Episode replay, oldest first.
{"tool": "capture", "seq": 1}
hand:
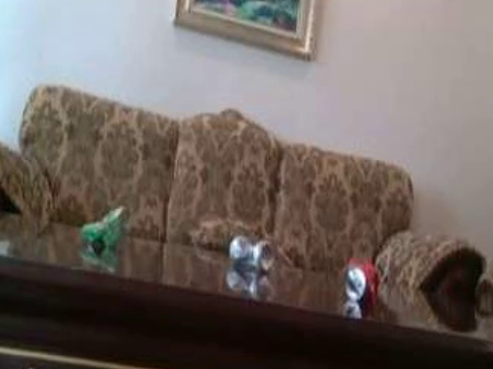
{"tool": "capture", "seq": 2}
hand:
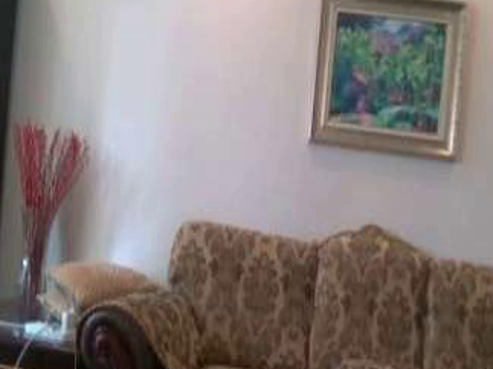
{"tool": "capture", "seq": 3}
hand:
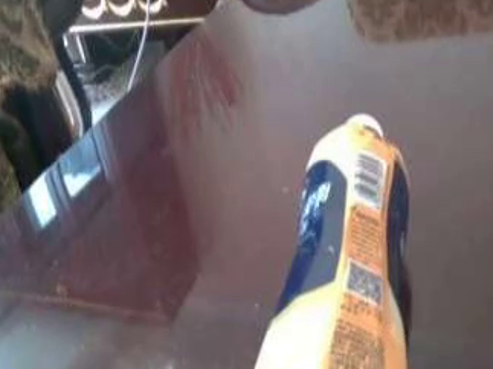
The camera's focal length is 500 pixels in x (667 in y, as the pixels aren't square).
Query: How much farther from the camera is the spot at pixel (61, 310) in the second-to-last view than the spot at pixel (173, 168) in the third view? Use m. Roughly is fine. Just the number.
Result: 2.0
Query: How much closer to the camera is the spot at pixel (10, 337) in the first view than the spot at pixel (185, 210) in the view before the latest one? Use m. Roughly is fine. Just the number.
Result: 2.1
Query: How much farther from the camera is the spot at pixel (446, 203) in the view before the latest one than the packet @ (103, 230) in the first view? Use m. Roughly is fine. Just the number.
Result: 1.5
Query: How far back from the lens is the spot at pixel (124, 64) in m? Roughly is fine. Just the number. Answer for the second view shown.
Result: 3.0
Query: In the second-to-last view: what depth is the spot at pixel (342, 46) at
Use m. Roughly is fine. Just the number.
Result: 2.8
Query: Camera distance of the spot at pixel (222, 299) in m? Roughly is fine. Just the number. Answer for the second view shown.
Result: 2.5
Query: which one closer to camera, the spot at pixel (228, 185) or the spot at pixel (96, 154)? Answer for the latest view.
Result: spot at pixel (228, 185)
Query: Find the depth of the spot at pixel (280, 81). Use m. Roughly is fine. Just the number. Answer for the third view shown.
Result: 0.6
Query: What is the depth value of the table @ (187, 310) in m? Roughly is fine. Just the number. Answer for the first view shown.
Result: 0.8
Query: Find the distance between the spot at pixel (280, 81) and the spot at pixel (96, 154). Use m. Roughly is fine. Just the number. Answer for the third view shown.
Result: 0.2
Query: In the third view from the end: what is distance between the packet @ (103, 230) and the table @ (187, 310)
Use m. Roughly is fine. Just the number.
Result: 0.4
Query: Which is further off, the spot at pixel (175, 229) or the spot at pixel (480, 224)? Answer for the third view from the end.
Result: spot at pixel (480, 224)
